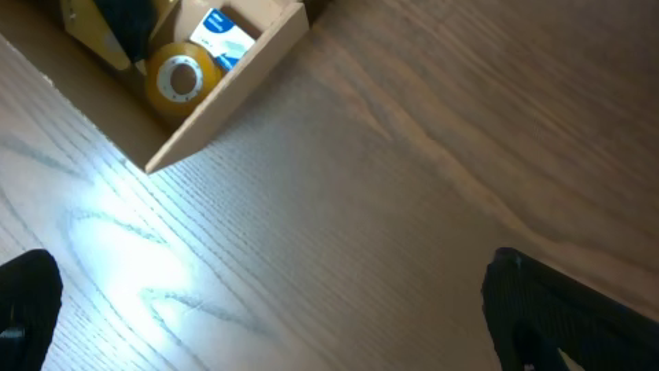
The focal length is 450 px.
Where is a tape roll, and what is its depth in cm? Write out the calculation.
Pixel: (184, 57)
Edges: (152, 104), (205, 50)
Span in the image = √((205 - 152)² + (104 - 50)²) = 76 px
Actual span ≈ 5.8 cm
Distance = focal length · actual span / span in the image = 450 · 5.8 / 76 = 34.3 cm
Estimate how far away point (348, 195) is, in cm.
34.3
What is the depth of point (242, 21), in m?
0.342
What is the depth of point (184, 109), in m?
0.341
